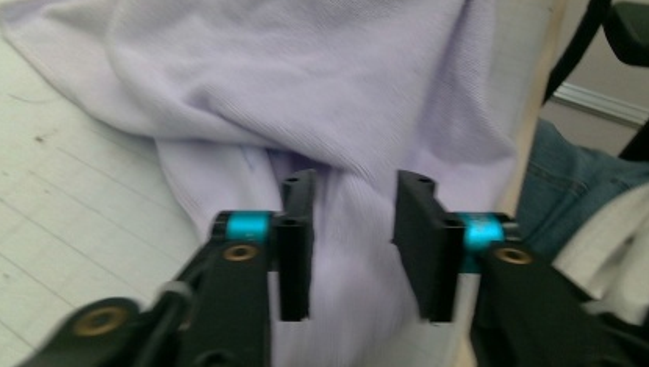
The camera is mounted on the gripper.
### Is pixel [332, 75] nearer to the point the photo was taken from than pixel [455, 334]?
No.

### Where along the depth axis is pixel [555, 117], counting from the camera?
~44.3 in.

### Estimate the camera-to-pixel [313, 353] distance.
~4.9 in.

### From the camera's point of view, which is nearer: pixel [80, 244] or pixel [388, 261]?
Pixel [388, 261].

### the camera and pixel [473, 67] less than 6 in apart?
No.

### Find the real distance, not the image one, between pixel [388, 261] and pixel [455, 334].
~2.0 in.

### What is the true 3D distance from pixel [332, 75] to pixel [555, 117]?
~48.0 in.

